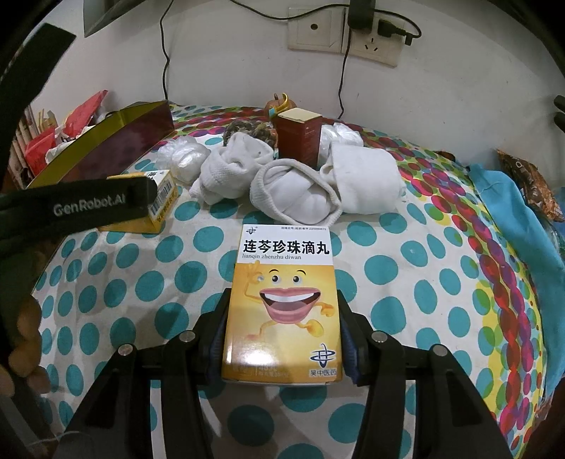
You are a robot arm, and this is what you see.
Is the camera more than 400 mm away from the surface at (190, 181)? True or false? False
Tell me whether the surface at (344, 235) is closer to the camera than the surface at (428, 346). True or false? False
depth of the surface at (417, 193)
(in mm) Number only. 197
